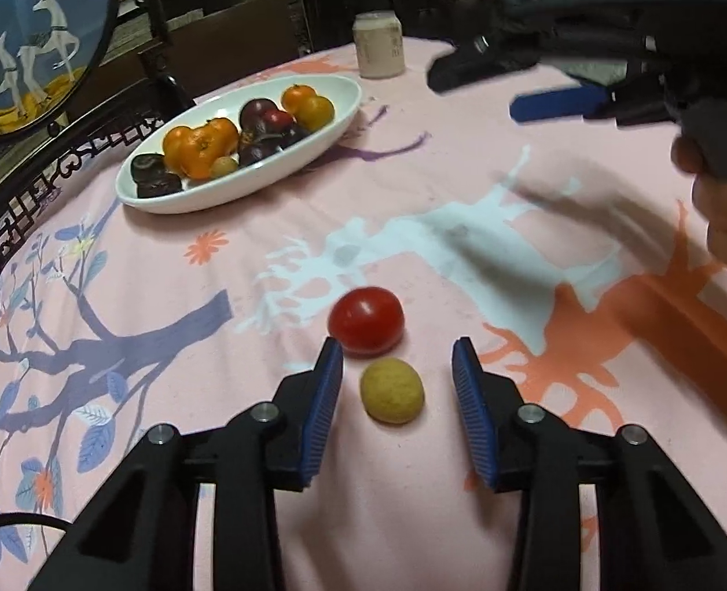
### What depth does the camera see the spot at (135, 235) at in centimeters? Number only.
25.0

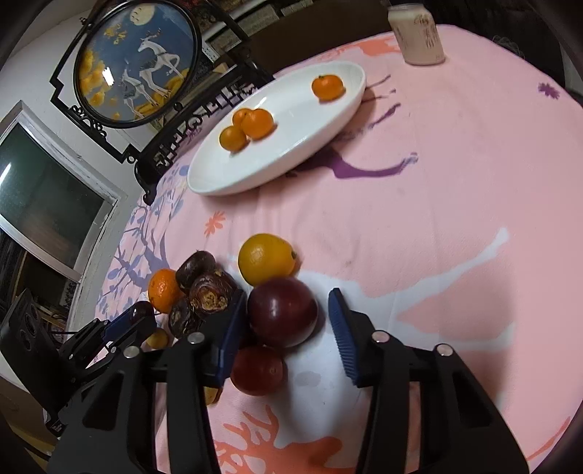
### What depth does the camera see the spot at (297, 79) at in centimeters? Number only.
28.9

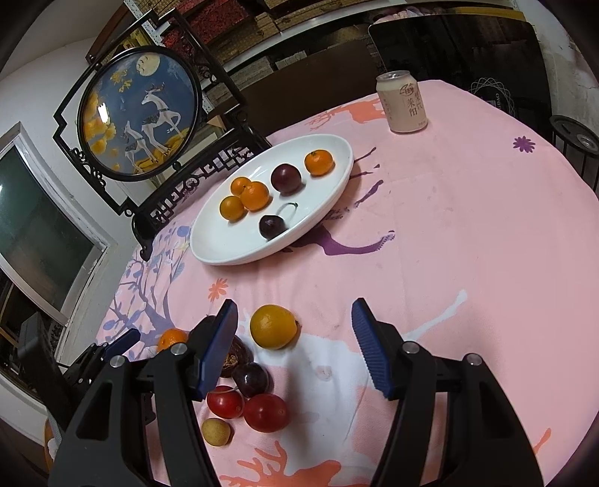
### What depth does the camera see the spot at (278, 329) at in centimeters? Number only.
16.5

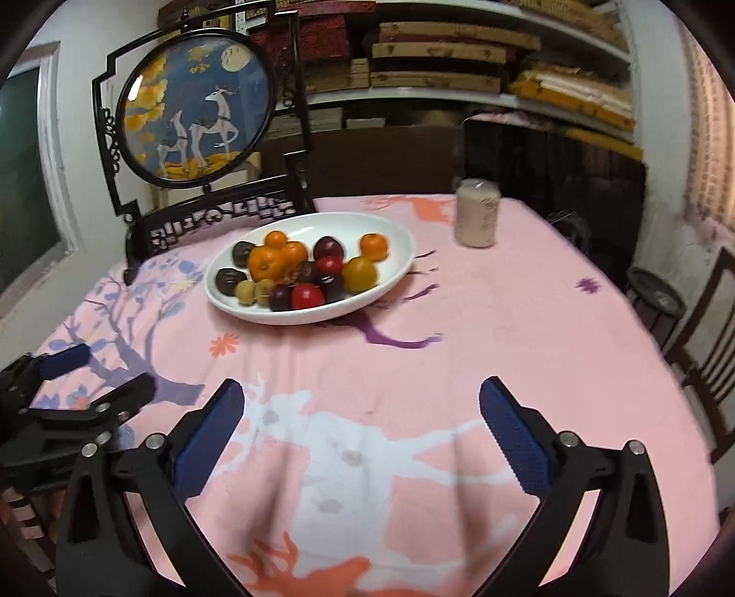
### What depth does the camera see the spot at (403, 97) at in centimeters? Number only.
91.9

